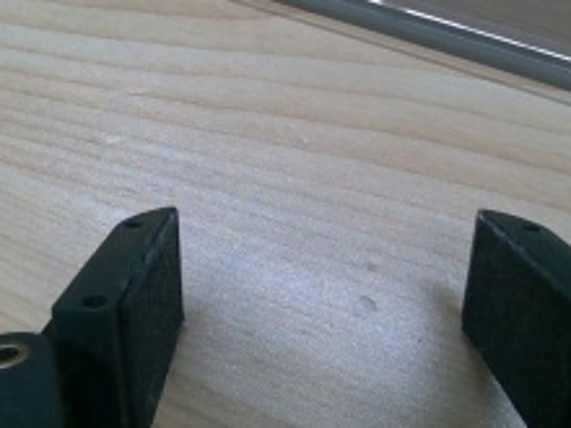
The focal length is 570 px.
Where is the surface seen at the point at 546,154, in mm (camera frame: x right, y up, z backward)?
(58, 13, -127)

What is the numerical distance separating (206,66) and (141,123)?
0.075 ft

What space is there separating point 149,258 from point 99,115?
2.62 inches

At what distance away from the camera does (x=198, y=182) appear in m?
0.122

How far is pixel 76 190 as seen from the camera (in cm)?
12.1

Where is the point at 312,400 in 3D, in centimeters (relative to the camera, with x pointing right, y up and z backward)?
(0.5, -3.3, -9.8)

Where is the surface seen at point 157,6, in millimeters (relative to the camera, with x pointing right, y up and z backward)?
(-34, 55, -152)

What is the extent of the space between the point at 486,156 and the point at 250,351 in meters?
0.068

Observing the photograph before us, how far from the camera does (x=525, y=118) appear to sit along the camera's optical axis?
133 millimetres

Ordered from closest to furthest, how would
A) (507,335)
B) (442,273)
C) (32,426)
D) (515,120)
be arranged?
(32,426)
(507,335)
(442,273)
(515,120)

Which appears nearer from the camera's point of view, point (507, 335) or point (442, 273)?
point (507, 335)

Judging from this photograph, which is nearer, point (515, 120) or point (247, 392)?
point (247, 392)

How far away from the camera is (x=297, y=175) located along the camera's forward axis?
124mm

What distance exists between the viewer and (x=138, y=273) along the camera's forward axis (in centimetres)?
7.2

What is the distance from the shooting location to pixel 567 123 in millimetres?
132

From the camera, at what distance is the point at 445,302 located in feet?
0.356

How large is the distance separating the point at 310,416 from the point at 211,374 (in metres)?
0.019

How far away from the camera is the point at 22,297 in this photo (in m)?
0.108

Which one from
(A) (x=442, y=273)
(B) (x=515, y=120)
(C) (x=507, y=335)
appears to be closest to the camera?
(C) (x=507, y=335)

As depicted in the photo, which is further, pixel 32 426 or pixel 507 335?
pixel 507 335

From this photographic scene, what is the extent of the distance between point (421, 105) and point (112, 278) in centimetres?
9.0

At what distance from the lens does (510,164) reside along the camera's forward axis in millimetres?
126

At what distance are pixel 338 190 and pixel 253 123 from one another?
2.6 centimetres
